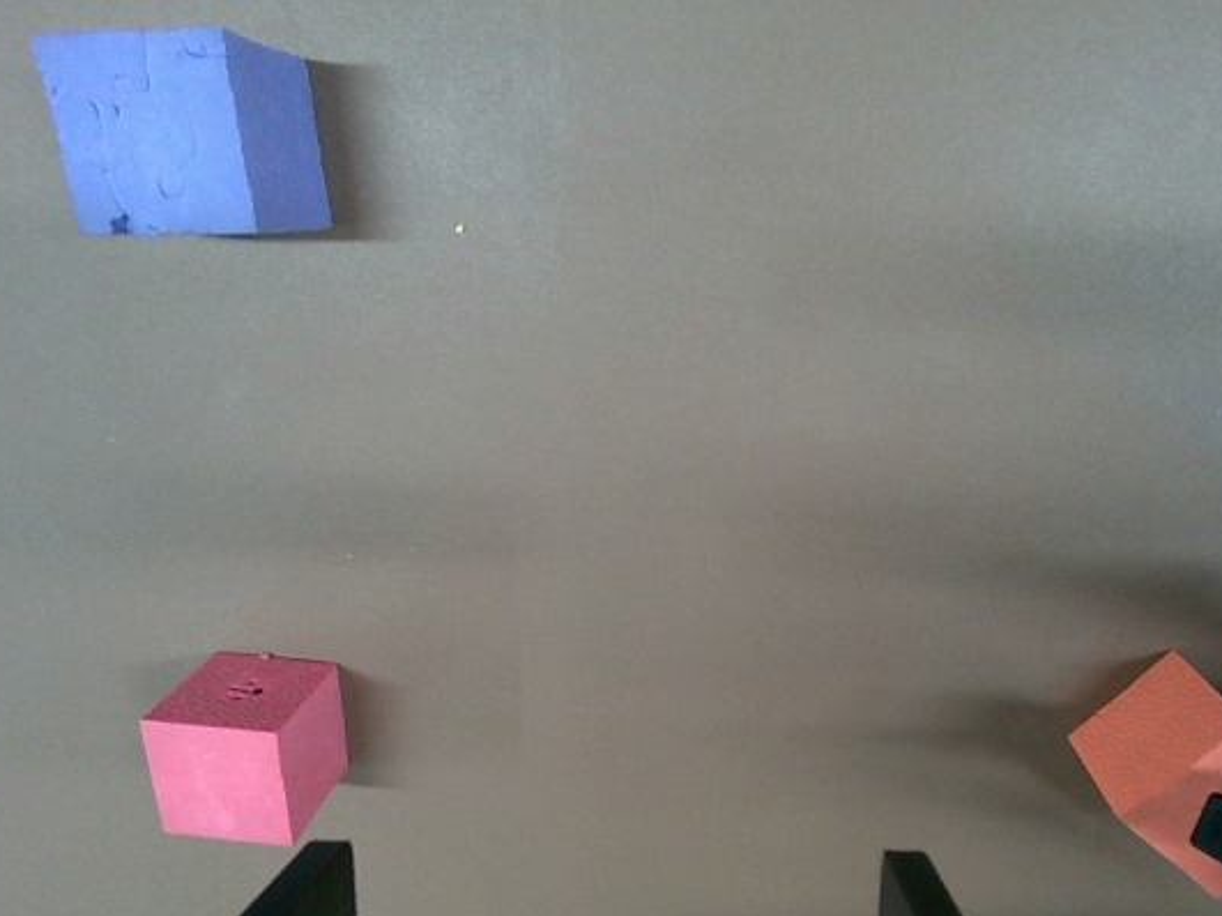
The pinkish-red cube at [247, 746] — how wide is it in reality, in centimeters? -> 8.7cm.
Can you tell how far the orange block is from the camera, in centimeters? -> 33.9cm.
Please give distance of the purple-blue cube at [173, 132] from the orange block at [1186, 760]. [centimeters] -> 41.8cm.
